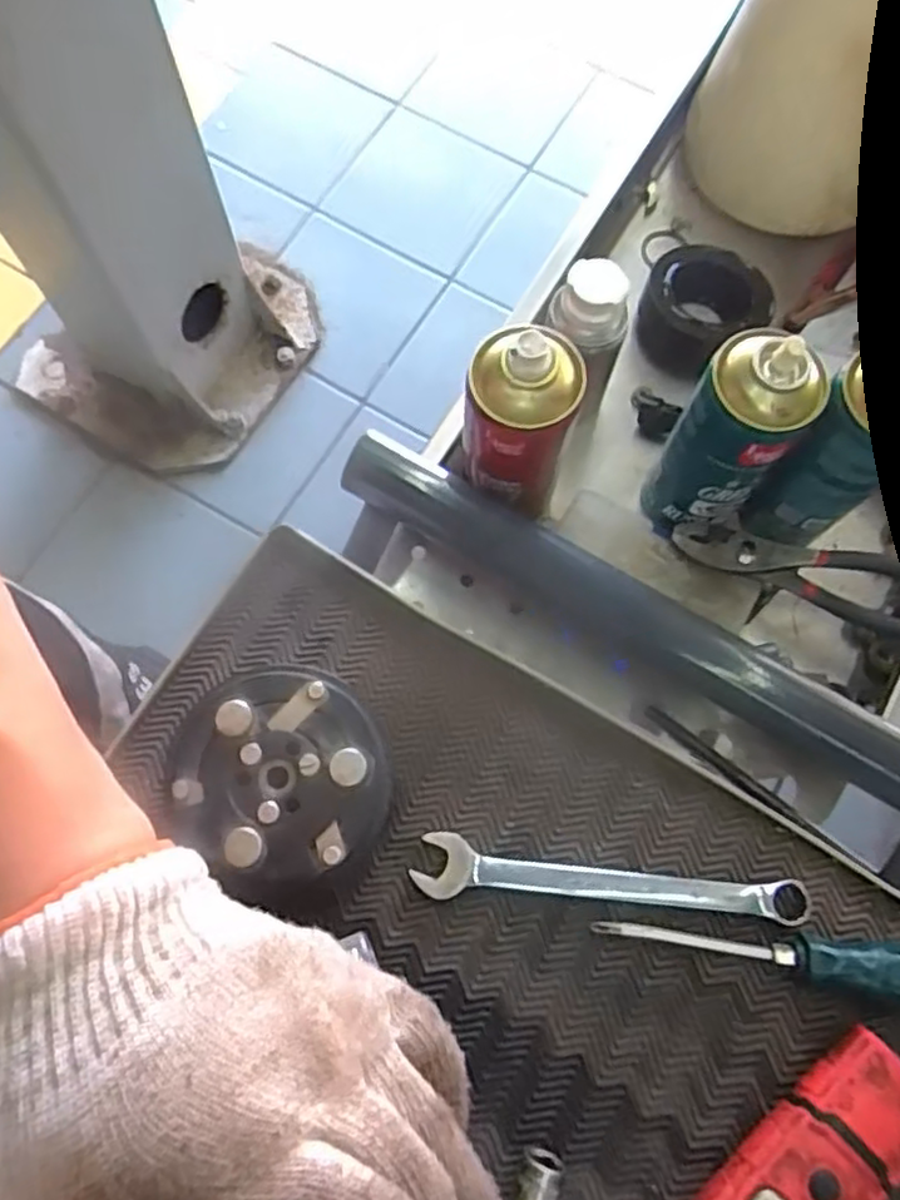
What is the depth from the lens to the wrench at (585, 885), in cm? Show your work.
Edges: (409, 870), (808, 898)
Real span parallel to the image plane ≈ 20.9 cm
Span in the image = √((808 - 409)² + (898 - 870)²) = 400 px
Focal length ≈ 810 px
Depth = focal length × real span / span in the image = 810 × 20.9 / 400 = 42.3 cm
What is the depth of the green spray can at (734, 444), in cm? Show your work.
Edges: (804, 342), (650, 523)
Real span parallel to the image plane ≈ 14.2 cm
Span in the image = √((804 - 650)² + (523 - 342)²) = 238 px
Depth = focal length × real span / span in the image = 810 × 14.2 / 238 = 48.3 cm
